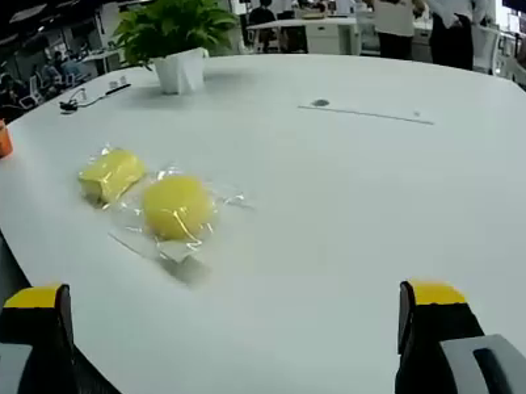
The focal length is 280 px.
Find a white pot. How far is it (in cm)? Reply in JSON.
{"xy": [179, 71], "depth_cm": 77.9}
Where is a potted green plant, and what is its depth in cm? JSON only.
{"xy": [179, 38], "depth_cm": 72.6}
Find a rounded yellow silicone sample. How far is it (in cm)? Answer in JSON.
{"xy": [176, 202], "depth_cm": 29.3}
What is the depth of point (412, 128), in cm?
43.3
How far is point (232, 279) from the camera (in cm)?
24.1
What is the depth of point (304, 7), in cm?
383.3
